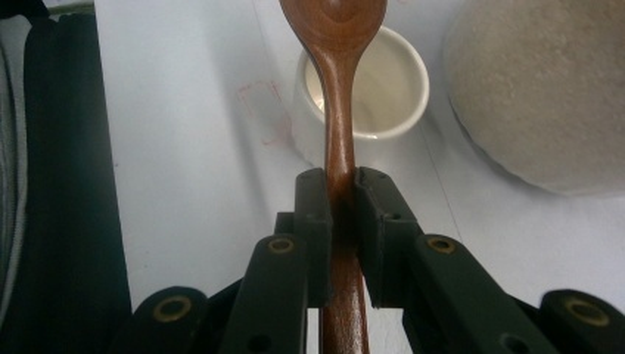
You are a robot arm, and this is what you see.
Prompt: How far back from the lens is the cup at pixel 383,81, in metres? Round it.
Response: Roughly 0.18 m

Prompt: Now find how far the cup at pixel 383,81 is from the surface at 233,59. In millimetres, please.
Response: Roughly 106 mm

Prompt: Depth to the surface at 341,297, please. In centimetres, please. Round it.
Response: Roughly 9 cm

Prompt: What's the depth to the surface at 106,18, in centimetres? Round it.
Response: Roughly 22 cm

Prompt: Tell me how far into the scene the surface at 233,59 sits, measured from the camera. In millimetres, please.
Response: Roughly 220 mm

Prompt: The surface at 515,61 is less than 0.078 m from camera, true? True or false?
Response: False

